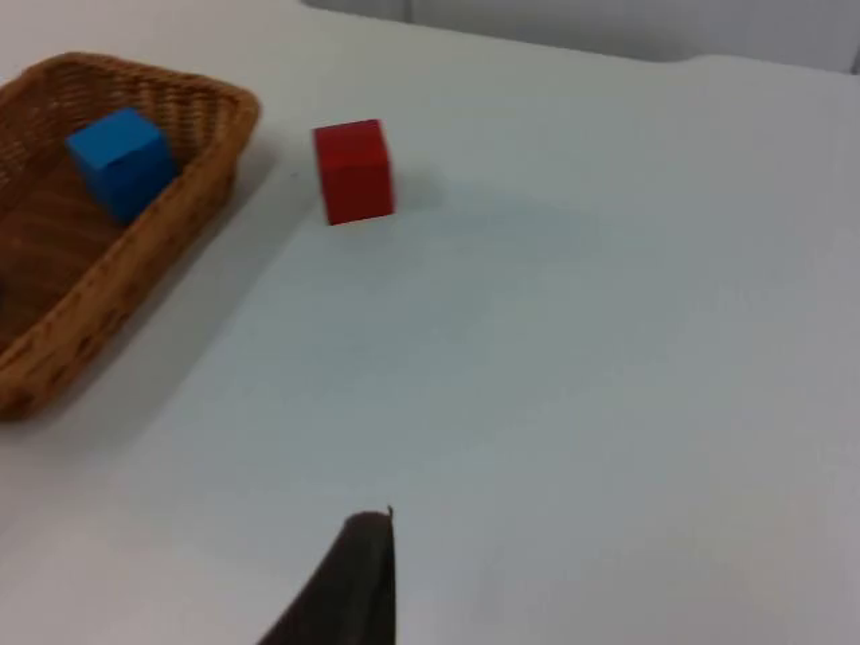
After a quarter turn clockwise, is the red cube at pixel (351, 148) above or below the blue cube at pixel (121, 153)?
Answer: below
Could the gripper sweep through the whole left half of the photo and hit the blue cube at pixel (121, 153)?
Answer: yes
